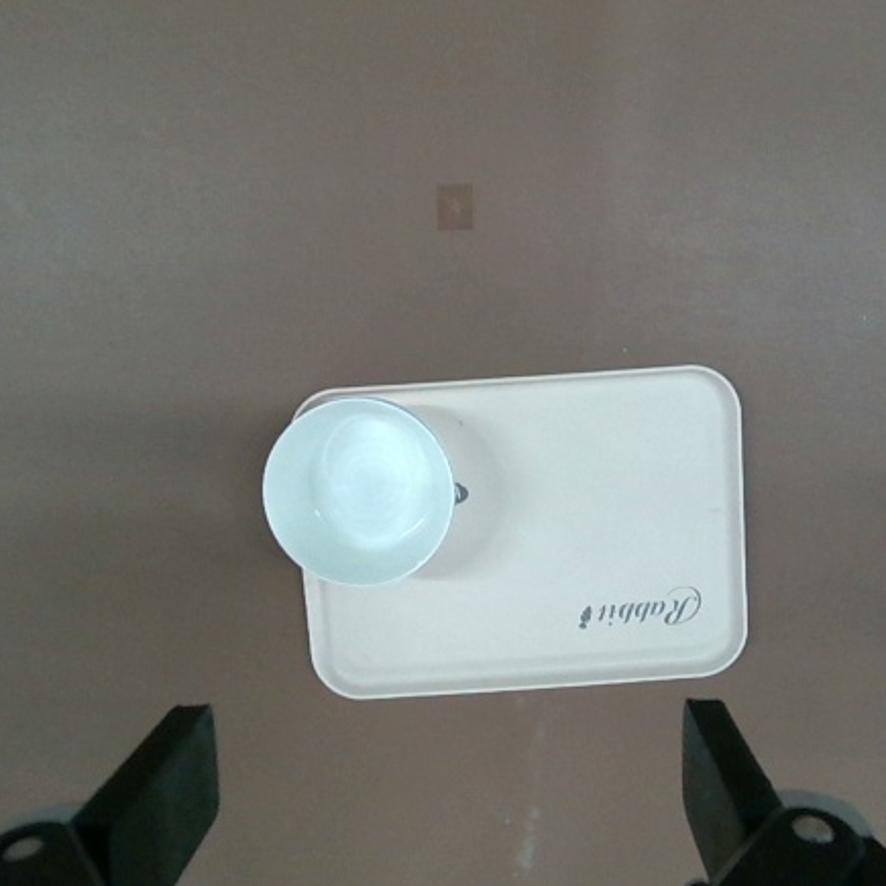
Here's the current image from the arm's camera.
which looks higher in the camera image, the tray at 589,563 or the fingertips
the tray at 589,563
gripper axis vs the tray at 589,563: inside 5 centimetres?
no
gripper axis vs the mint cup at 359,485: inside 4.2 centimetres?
no
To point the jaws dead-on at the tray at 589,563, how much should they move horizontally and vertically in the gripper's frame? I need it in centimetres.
right 7.0 centimetres, down 7.2 centimetres
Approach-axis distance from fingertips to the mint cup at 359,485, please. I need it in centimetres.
36.5 centimetres
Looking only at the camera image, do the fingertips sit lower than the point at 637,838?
no
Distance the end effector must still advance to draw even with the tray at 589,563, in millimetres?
382 millimetres
